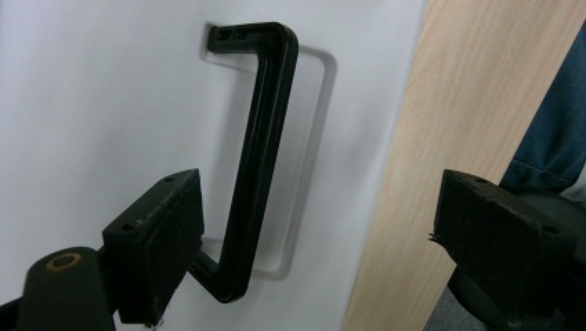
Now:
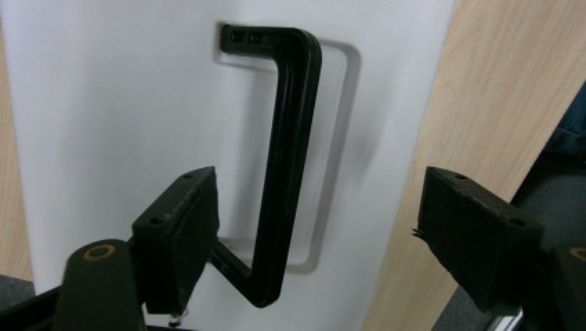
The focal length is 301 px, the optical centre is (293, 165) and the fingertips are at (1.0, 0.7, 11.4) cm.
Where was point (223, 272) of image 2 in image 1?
[190, 270]
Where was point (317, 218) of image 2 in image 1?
[290, 222]
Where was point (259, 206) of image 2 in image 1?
[229, 207]
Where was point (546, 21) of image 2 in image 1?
[501, 52]
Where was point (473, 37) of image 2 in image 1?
[439, 62]
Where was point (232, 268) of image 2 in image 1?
[201, 265]
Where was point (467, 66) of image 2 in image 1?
[435, 87]
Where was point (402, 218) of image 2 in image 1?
[376, 229]
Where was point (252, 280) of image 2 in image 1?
[218, 276]
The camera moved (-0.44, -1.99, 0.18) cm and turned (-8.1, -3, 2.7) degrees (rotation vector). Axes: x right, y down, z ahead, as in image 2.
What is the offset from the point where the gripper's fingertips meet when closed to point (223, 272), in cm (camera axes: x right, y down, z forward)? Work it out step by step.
Match in image 1: (190, 270)
Lens distortion: small
With the camera's turn undone = (190, 270) rotated by (8.1, 3, -2.7) degrees = (215, 227)
Parallax in y = 227 - 272 = -45 px
Pixels from centre = 227 - 165 = 62 px
Depth = (focal length * move down - pixels from centre * move ahead) / parallax = (301 * (-1.99) - 62 * 0.18) / (-45) = (-598.99 - 11.16) / (-45) = -610.15 / (-45) = 13.6 cm
Right of the camera = (x - centre x) * depth / focal length = (223 - 293) * 13.6 / 301 = -3.2 cm
Down from the camera = (y - centre y) * depth / focal length = (272 - 165) * 13.6 / 301 = 4.8 cm
From the fingertips = (right, down, depth) - fingertips = (-3.2, 4.8, 13.6) - (1.0, 0.7, 11.4) = (-4.2, 4.1, 2.2) cm
Between the fingers? no
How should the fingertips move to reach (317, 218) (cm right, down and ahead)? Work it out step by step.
Match in image 1: (290, 222)
Lens distortion: small
With the camera's turn undone = (290, 222) rotated by (8.1, 3, -2.7) degrees = (307, 179)
Parallax in y = 179 - 218 = -39 px
Pixels from centre = 179 - 165 = 14 px
Depth = (focal length * move down - pixels from centre * move ahead) / parallax = (301 * (-1.99) - 14 * 0.18) / (-39) = (-598.99 - 2.52) / (-39) = -601.51 / (-39) = 15.4 cm
Right of the camera = (x - centre x) * depth / focal length = (317 - 293) * 15.4 / 301 = 1.2 cm
Down from the camera = (y - centre y) * depth / focal length = (218 - 165) * 15.4 / 301 = 2.7 cm
From the fingertips = (right, down, depth) - fingertips = (1.2, 2.7, 15.4) - (1.0, 0.7, 11.4) = (0.2, 2.0, 4.0) cm
Between the fingers? no
